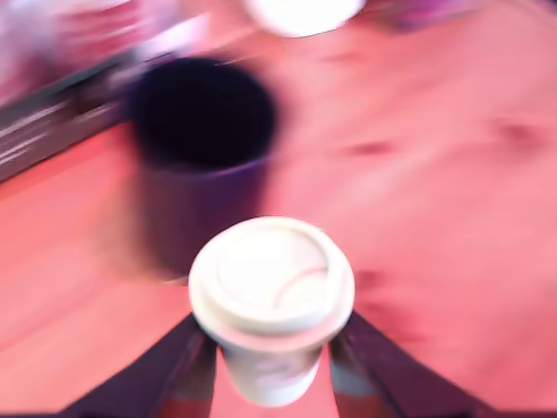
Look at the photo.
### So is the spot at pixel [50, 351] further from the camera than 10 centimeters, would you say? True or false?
true

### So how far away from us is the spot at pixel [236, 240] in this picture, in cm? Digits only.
10.8

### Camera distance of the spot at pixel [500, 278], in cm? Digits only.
30.9

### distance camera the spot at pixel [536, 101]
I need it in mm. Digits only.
408

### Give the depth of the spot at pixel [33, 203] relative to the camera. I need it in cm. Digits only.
30.4

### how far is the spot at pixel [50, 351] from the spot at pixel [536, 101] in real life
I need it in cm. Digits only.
37.9

